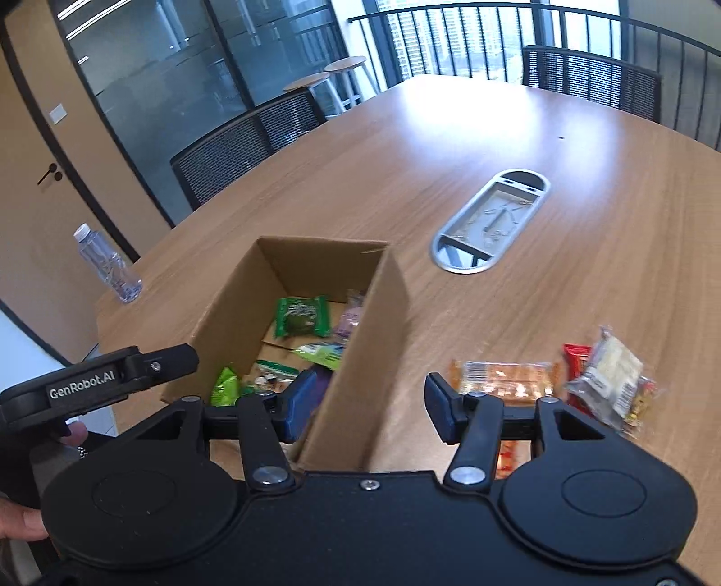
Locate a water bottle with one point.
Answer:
(108, 264)

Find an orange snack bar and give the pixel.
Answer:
(508,377)

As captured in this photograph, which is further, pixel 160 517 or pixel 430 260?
pixel 430 260

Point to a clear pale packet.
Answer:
(608, 378)

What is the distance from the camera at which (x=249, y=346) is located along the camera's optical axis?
0.353 m

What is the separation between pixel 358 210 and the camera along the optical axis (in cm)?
51.4

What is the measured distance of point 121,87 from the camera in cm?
117.8

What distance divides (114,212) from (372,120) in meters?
1.632

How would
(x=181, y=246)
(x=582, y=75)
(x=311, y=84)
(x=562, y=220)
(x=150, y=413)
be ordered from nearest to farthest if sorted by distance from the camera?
(x=150, y=413) < (x=562, y=220) < (x=181, y=246) < (x=582, y=75) < (x=311, y=84)

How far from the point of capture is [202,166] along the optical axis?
789 millimetres

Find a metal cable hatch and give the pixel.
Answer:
(490, 221)

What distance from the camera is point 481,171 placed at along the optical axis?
1.664 ft

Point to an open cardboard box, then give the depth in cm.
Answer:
[387, 306], 28.7 cm

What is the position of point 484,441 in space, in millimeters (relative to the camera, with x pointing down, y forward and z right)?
(33, 70, 27)

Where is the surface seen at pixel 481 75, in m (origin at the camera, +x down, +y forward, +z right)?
(-1.279, 1.530, 0.642)

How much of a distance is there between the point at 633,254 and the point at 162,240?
0.871m

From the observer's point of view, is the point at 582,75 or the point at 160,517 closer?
the point at 160,517

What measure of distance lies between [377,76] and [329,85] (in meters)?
0.599

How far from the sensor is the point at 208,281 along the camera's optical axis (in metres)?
0.500

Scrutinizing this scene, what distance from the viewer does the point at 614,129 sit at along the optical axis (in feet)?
1.697

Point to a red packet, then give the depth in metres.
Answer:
[576, 361], 0.264 metres

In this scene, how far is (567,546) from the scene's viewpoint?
34mm
